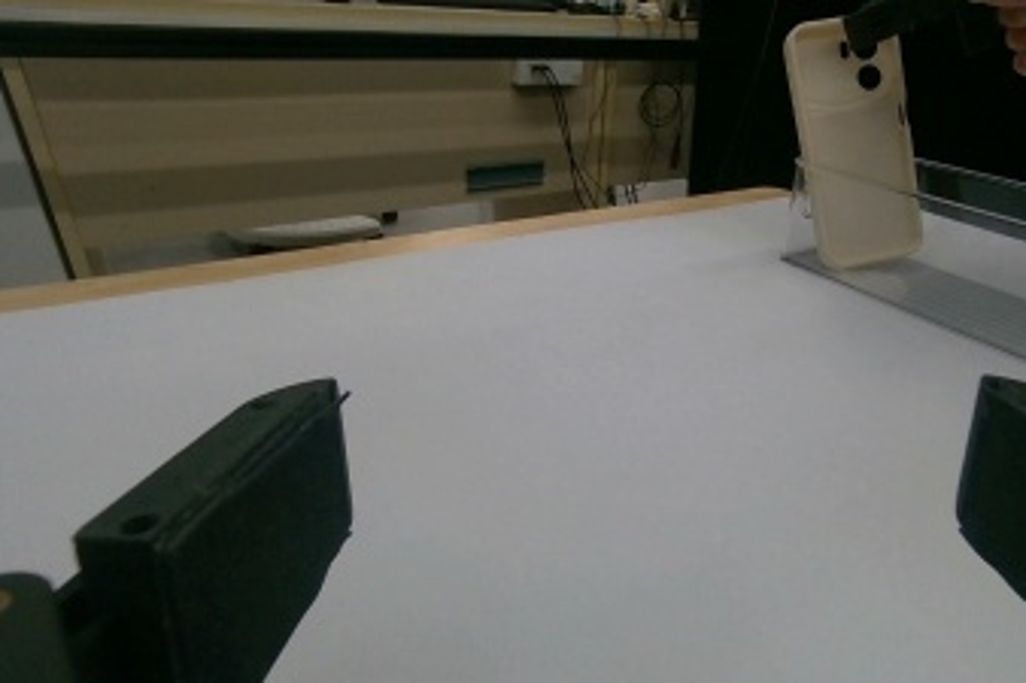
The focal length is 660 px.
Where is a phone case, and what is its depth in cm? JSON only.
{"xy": [845, 86], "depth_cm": 45.3}
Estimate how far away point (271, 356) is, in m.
0.33
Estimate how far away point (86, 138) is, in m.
1.15
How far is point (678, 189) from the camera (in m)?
1.90
